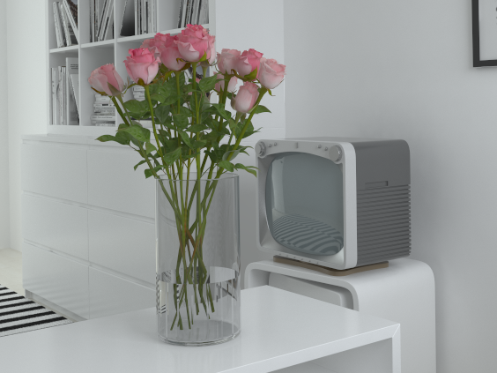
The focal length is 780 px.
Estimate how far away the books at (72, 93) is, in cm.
388.3
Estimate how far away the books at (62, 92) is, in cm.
399.0
